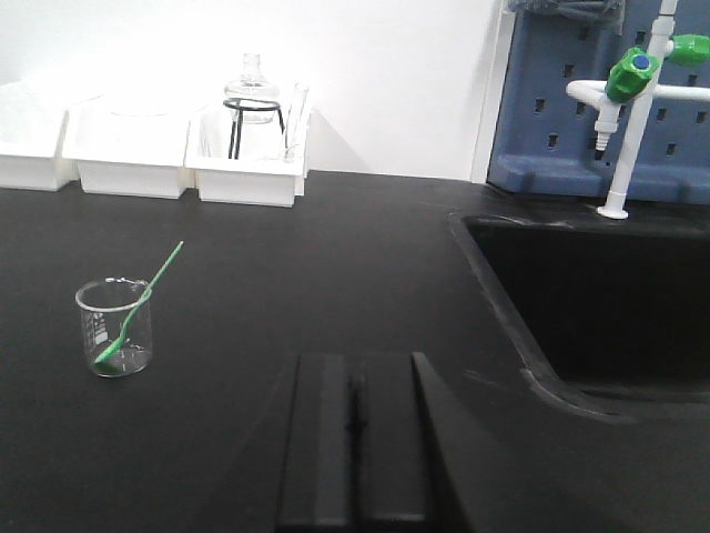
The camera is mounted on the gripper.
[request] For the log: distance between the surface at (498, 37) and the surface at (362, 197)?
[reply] 337mm
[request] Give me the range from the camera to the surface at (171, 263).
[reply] 574mm
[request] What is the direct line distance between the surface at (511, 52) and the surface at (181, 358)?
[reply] 709mm
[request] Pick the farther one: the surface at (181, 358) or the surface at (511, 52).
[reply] the surface at (511, 52)
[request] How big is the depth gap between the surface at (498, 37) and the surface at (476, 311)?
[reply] 341mm
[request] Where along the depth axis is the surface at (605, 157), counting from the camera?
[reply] 929mm
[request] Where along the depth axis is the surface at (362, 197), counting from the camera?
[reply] 835mm
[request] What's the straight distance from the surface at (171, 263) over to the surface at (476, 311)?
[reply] 315mm
